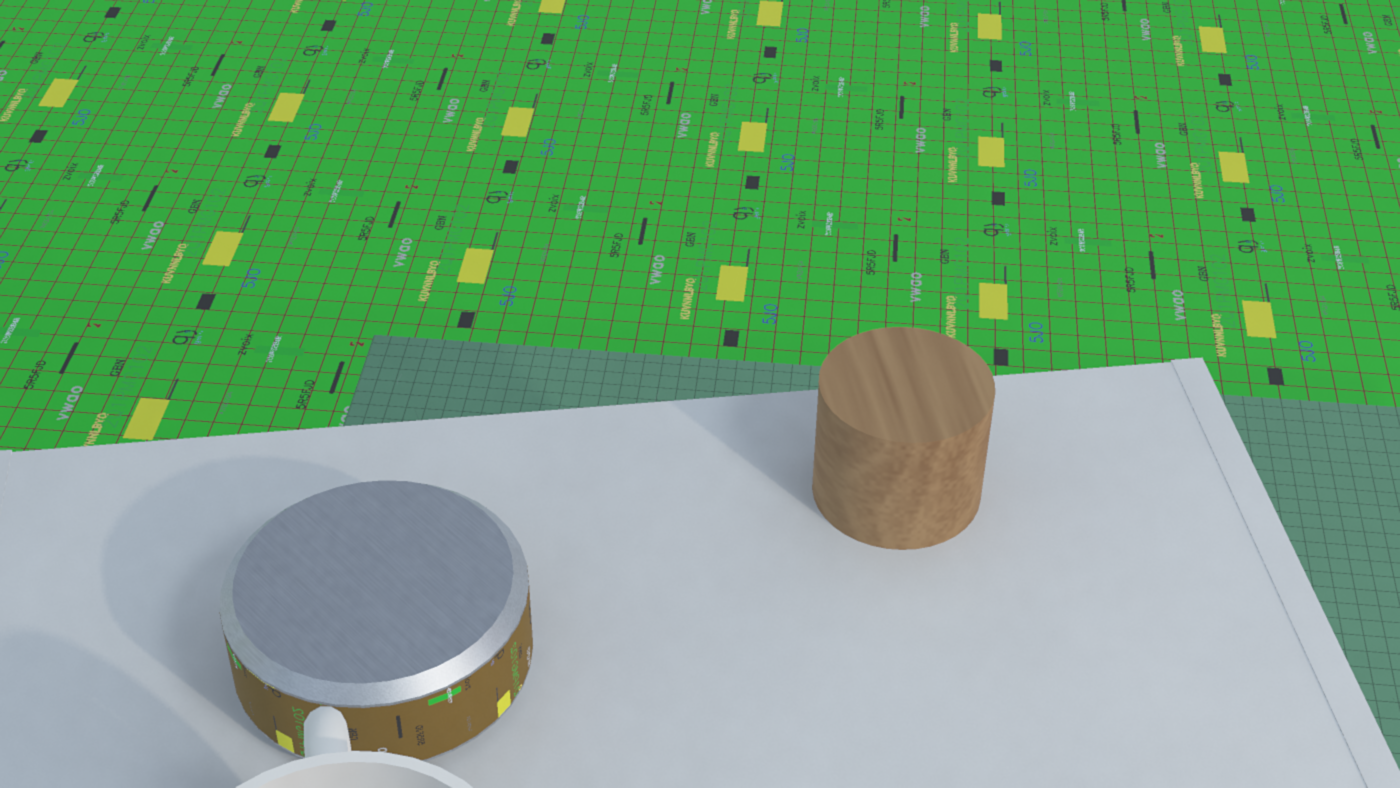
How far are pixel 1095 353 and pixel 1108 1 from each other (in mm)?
734

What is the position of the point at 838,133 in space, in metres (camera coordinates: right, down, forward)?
(0.168, -0.315, 2.494)

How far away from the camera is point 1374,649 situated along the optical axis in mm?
1064

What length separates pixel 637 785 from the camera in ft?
1.834

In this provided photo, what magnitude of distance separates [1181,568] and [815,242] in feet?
5.651

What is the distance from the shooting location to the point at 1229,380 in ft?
7.076

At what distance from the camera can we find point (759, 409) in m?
0.674

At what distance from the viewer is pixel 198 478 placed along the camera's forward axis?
0.648 m

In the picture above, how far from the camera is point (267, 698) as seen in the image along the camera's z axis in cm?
55.0

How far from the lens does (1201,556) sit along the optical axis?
24.64 inches

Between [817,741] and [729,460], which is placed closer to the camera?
[817,741]

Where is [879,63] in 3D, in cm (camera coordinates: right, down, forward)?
(22.8, -41.9, 261.2)

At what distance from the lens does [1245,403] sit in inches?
47.51

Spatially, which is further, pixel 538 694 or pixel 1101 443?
pixel 1101 443

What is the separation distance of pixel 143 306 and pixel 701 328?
0.606 m

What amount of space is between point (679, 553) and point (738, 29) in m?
2.112

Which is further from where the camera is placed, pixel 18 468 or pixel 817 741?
pixel 18 468

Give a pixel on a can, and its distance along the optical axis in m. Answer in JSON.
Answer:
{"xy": [380, 618], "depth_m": 0.557}
